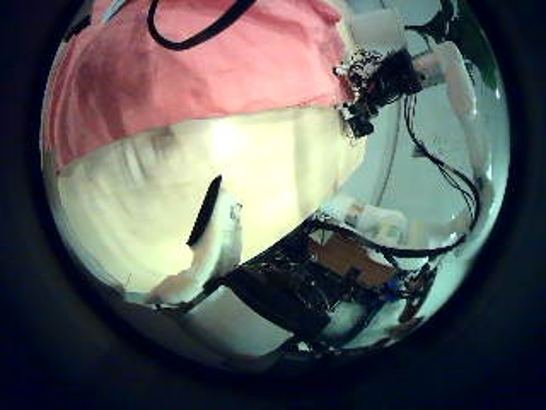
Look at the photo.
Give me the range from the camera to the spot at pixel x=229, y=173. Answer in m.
Somewhere near 0.17 m.
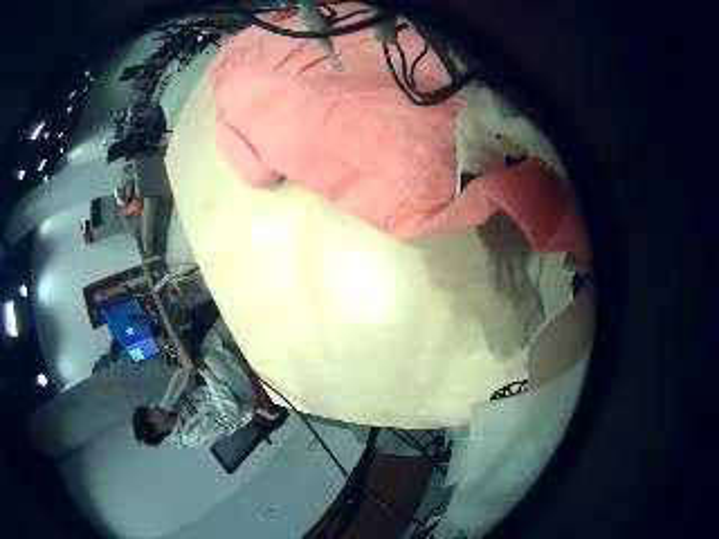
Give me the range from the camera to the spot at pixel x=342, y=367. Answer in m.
Somewhere near 0.20 m.
